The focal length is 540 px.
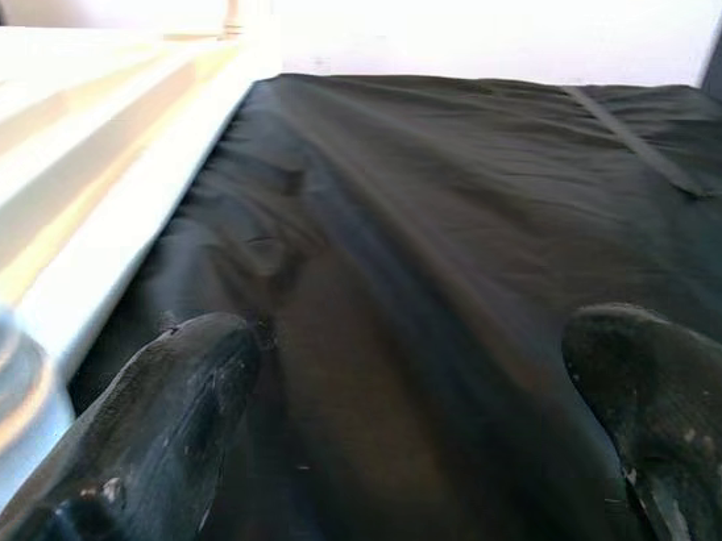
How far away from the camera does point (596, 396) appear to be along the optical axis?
3.58 inches

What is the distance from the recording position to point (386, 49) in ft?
1.81

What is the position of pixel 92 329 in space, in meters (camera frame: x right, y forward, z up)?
(-0.079, 0.157, -0.017)

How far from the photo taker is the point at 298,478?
0.411 ft

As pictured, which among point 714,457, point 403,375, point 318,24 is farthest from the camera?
point 318,24

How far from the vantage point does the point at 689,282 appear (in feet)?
0.69

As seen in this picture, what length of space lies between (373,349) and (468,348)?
0.100 ft

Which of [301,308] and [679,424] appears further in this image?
[301,308]

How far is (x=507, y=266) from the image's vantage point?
0.21 meters

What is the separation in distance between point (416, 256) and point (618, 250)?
9.0 centimetres

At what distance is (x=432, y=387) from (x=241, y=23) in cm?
42.6

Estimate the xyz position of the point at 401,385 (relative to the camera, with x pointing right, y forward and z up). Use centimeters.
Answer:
(1.2, 15.5, -3.4)

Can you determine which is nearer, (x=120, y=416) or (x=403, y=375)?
(x=120, y=416)

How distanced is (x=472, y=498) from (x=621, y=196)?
215 mm

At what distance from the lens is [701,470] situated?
0.206 feet

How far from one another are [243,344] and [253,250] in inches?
5.35

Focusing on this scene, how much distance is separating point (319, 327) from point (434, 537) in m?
0.08

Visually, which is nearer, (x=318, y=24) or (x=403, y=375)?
(x=403, y=375)

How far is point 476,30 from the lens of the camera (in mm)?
542

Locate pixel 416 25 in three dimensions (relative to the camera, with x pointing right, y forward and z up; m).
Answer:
(0.057, 0.542, 0.249)

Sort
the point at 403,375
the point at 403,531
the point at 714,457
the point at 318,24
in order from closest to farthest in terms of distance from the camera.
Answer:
the point at 714,457 < the point at 403,531 < the point at 403,375 < the point at 318,24

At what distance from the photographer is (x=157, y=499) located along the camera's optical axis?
2.42 inches

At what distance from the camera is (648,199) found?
278mm
